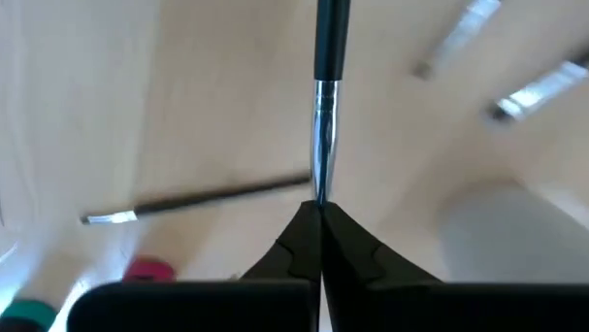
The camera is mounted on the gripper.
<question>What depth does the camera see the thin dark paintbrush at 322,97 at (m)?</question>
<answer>approx. 0.082 meters</answer>
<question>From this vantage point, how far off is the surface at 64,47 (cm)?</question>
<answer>approx. 12.7 centimeters</answer>
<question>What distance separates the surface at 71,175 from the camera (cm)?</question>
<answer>approx. 16.5 centimeters</answer>
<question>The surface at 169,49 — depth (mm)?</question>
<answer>approx. 128 millimeters</answer>
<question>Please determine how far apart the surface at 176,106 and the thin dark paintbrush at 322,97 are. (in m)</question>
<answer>approx. 0.087 meters</answer>
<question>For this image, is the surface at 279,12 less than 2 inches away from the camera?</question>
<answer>no</answer>
